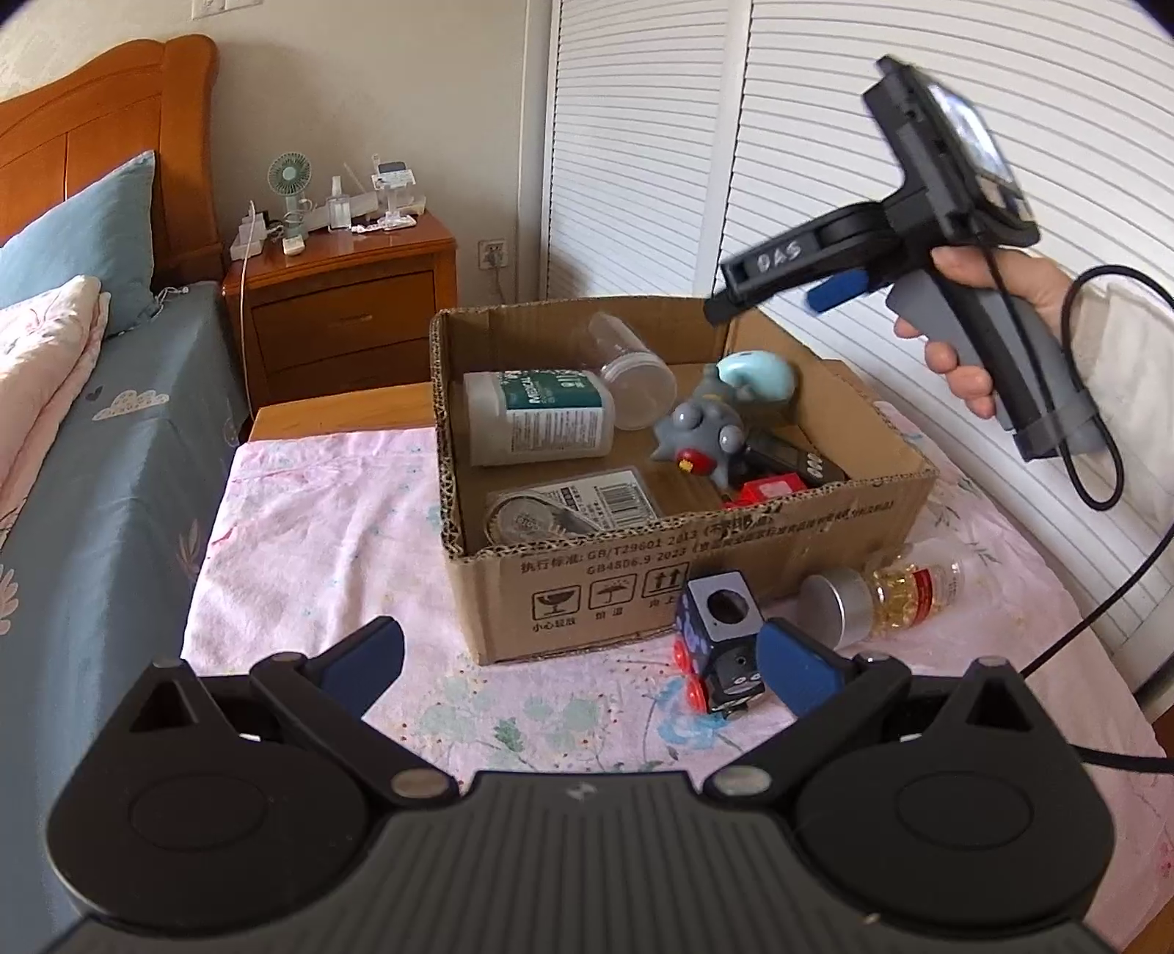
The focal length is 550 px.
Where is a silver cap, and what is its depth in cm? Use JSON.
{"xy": [839, 609], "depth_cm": 23.0}
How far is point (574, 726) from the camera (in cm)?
22.4
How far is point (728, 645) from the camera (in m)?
0.21
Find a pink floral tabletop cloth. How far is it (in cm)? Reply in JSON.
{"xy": [323, 529], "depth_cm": 30.4}
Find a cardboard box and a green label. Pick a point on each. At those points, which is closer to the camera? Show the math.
Cardboard box: pixel (715, 550), depth ≈ 22.8 cm
Green label: pixel (554, 390), depth ≈ 31.2 cm
Depths: 22.8 < 31.2
Closer to the camera: cardboard box
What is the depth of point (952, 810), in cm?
4.5
